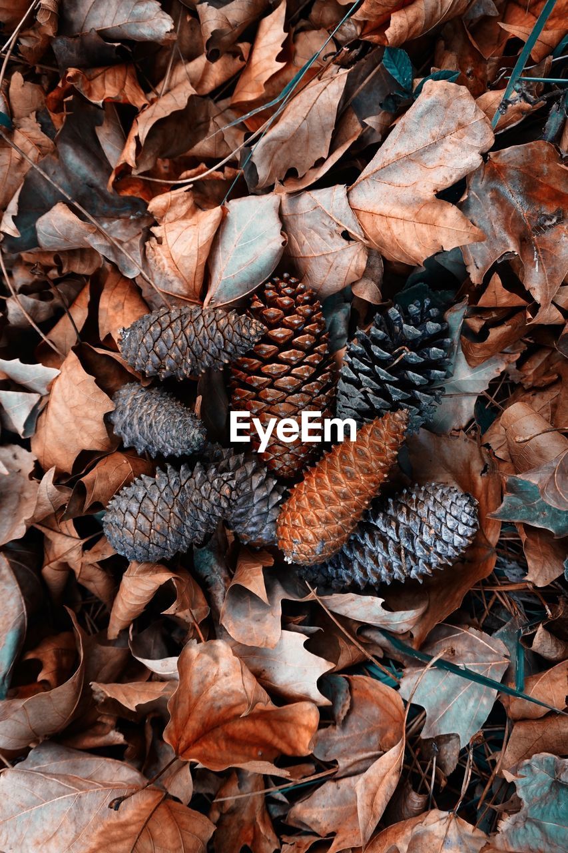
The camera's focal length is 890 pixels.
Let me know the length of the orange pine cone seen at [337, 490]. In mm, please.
92
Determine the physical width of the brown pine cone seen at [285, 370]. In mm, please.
52
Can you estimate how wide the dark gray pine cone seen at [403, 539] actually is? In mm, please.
43
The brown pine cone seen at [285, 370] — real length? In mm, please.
103
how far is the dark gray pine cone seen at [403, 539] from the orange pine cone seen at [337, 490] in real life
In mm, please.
43
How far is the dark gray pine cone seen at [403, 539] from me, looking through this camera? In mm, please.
443
